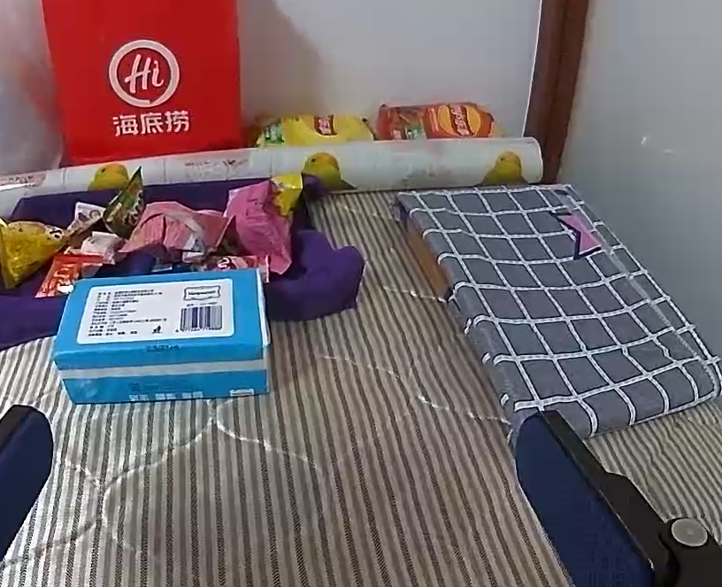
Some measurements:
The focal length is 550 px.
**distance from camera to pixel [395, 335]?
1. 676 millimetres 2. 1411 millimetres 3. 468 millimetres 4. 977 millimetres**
3

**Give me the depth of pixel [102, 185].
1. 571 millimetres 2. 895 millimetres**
1

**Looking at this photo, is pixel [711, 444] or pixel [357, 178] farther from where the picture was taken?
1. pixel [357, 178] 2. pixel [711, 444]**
1

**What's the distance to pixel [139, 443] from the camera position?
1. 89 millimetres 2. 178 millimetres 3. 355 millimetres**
3

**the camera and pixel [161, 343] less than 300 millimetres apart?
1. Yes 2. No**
2

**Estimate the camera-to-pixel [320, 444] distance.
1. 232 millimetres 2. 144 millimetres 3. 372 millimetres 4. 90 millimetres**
3

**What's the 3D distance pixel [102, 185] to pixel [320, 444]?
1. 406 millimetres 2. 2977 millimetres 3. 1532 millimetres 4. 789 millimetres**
1

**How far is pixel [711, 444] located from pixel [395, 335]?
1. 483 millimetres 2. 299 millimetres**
2

